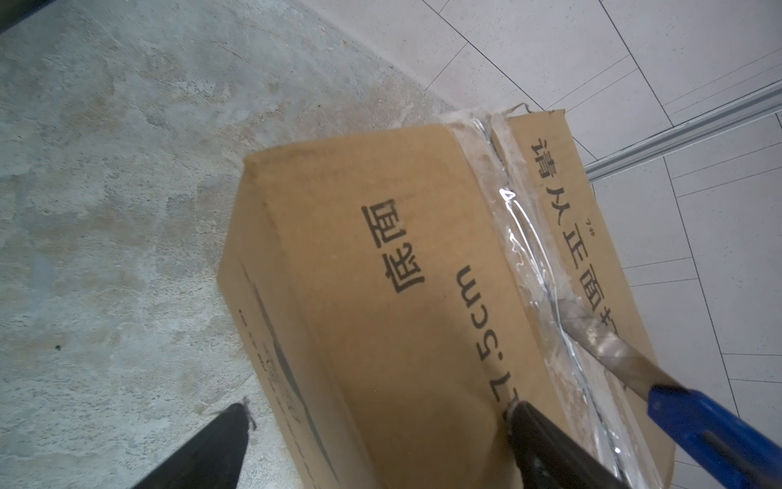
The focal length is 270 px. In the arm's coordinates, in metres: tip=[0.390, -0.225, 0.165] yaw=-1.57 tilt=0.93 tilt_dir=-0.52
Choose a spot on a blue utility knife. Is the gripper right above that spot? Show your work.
Blue utility knife: pixel (696, 411)
Where the gripper would land: (375, 418)
Error right in the image ≈ 0.089 m
Error up in the image ≈ 0.002 m
Image right, in the arm's axes = (cos(yaw), sin(yaw)) = (cos(-1.57), sin(-1.57)) = (0.001, -1.000)
Image up, in the arm's axes = (-sin(yaw), cos(yaw)) = (1.000, 0.001)
Move = error right · image right + error up · image up = 0.089 · (0.001, -1.000) + 0.002 · (1.000, 0.001) = (0.002, -0.089) m
Target = tip + move = (0.390, -0.225) + (0.002, -0.089) = (0.392, -0.314) m
Length of the move = √(0.002² + (-0.089)²) = 0.089 m
Lined up (within 0.02 m)? 0.089 ≥ 0.02, so no
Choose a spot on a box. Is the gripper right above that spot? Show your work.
Box: pixel (378, 306)
Where the gripper would land: (375, 418)
Error right in the image ≈ -0.017 m
Error up in the image ≈ 0.031 m
Image right, in the arm's axes = (cos(yaw), sin(yaw)) = (cos(-1.57), sin(-1.57)) = (0.001, -1.000)
Image up, in the arm's axes = (-sin(yaw), cos(yaw)) = (1.000, 0.001)
Move = error right · image right + error up · image up = -0.017 · (0.001, -1.000) + 0.031 · (1.000, 0.001) = (0.031, 0.017) m
Target = tip + move = (0.390, -0.225) + (0.031, 0.017) = (0.421, -0.208) m
Length of the move = √(0.031² + 0.017²) = 0.035 m
Lined up (within 0.02 m)? 0.035 ≥ 0.02, so no
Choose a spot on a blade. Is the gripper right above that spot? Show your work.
Blade: pixel (625, 362)
Where the gripper would land: (375, 418)
Error right in the image ≈ 0.093 m
Error up in the image ≈ 0.016 m
Image right, in the arm's axes = (cos(yaw), sin(yaw)) = (cos(-1.57), sin(-1.57)) = (0.001, -1.000)
Image up, in the arm's axes = (-sin(yaw), cos(yaw)) = (1.000, 0.001)
Move = error right · image right + error up · image up = 0.093 · (0.001, -1.000) + 0.016 · (1.000, 0.001) = (0.016, -0.093) m
Target = tip + move = (0.390, -0.225) + (0.016, -0.093) = (0.406, -0.318) m
Length of the move = √(0.016² + (-0.093)²) = 0.094 m
Lined up (within 0.02 m)? 0.094 ≥ 0.02, so no
